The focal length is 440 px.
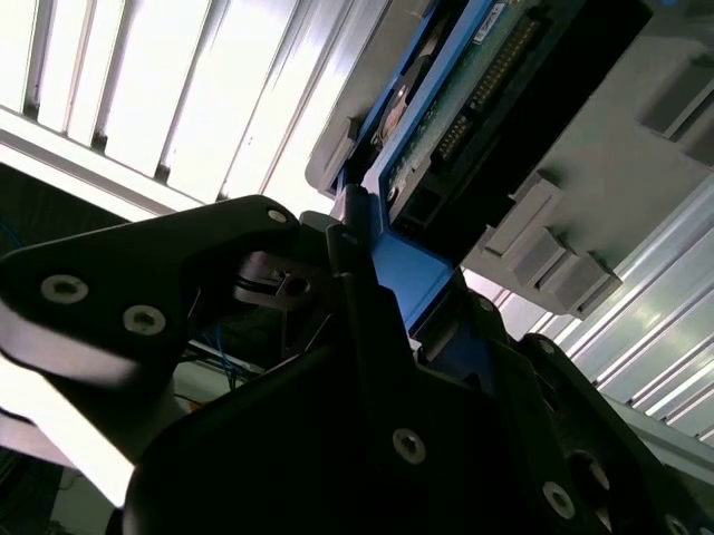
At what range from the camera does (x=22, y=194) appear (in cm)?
119.5

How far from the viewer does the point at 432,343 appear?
0.420 ft

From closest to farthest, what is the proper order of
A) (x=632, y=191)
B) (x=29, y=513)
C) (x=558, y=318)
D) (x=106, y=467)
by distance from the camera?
(x=106, y=467), (x=632, y=191), (x=558, y=318), (x=29, y=513)

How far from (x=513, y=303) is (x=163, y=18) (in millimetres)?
278

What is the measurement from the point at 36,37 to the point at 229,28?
106 mm

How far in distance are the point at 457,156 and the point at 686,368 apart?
1.124 ft

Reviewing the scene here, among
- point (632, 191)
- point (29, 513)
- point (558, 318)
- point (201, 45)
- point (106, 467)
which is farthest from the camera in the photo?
point (29, 513)

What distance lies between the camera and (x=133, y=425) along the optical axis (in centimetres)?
6.5

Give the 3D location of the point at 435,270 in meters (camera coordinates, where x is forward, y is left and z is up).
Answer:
(0.121, -0.022, -0.001)

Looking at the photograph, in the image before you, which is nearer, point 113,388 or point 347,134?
point 113,388

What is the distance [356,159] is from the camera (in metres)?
0.232

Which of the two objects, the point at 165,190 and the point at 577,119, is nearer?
the point at 577,119

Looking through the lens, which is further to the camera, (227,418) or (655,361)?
(655,361)

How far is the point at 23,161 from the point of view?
27.0cm

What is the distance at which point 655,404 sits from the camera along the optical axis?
0.360m

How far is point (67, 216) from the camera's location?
4.013 ft

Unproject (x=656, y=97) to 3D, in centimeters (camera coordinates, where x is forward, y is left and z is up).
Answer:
(23.4, -16.1, 9.0)

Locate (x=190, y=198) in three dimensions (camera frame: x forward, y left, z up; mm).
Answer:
(282, 106, 43)

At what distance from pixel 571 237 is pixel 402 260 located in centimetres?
20.1

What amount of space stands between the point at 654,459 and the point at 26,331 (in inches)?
4.70

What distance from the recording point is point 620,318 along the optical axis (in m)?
0.317

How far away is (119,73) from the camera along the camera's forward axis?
0.804 ft

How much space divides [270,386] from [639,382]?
374 mm
